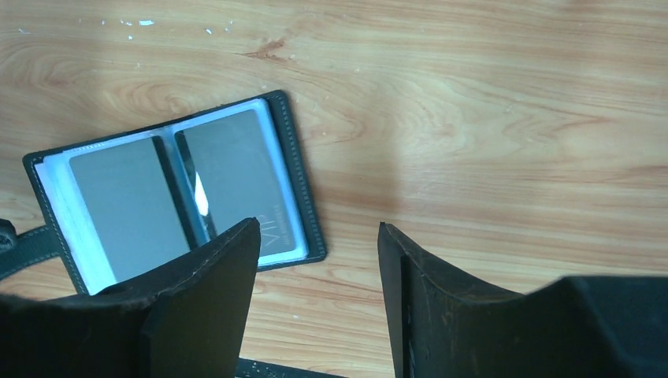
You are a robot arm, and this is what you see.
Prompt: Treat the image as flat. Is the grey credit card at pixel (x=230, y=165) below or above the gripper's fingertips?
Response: above

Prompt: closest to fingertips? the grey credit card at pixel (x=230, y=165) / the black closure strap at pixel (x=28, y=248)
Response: the grey credit card

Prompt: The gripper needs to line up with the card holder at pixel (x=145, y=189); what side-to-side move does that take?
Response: left: 104 mm

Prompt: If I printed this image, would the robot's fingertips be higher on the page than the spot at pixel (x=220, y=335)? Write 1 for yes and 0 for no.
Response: 1

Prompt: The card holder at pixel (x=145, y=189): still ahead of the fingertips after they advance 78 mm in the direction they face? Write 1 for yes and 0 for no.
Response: 0

